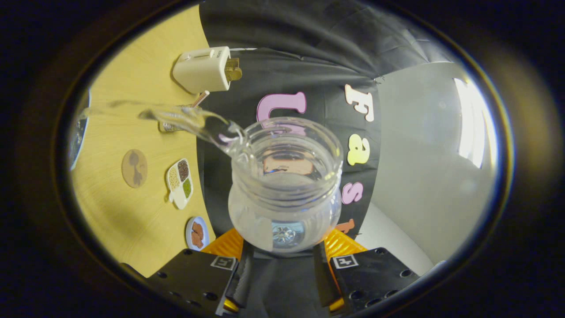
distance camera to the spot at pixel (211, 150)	27.2 inches.
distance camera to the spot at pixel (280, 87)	30.3 inches.
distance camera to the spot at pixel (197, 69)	9.5 inches.
